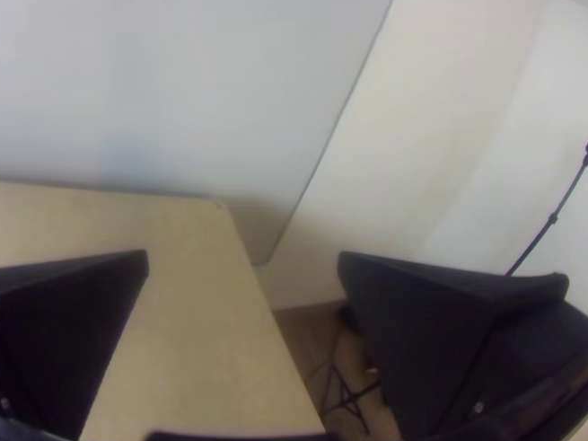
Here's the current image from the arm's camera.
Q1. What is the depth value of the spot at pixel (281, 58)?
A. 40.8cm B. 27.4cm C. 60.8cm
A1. C. 60.8cm

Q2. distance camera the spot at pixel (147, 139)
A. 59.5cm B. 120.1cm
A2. A. 59.5cm

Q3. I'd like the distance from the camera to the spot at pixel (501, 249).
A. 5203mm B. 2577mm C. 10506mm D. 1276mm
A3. D. 1276mm

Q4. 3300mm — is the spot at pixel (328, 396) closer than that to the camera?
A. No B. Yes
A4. B. Yes

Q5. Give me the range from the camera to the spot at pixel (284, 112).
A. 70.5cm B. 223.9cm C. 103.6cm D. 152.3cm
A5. A. 70.5cm

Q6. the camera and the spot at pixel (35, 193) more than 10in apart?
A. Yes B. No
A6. A. Yes

